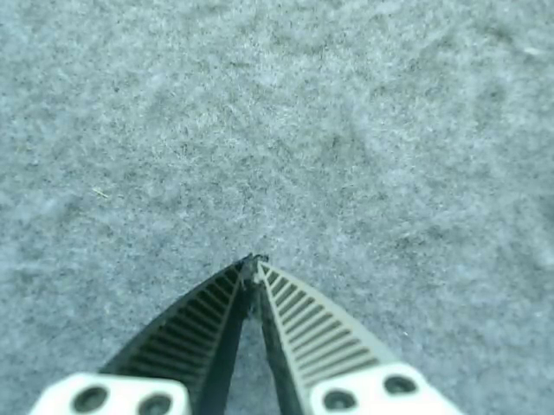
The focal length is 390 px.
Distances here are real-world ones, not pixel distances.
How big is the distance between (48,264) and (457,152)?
0.504 ft

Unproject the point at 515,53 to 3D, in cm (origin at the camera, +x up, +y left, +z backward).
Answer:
(5.8, -9.0, -14.7)

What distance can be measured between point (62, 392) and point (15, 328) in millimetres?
89

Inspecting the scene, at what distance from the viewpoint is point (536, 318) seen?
137mm

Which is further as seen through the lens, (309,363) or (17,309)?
(17,309)

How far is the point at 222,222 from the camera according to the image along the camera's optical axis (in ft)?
0.465

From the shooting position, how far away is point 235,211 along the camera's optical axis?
5.59 inches

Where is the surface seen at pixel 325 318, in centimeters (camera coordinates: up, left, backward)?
(-2.8, -1.2, -9.6)

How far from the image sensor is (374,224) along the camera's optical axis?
14.1 cm

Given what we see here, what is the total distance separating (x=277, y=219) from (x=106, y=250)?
63mm

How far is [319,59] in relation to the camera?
148 mm

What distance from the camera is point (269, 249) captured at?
140 millimetres

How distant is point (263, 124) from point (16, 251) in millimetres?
101

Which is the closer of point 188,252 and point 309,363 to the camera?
point 309,363

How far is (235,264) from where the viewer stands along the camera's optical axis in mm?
134

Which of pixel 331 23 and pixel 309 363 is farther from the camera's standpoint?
pixel 331 23

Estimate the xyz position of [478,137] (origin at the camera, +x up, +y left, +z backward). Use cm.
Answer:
(2.5, -7.4, -14.4)

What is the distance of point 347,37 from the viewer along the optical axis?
148 mm

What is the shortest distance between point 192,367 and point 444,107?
12.4 centimetres

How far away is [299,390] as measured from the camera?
0.076m
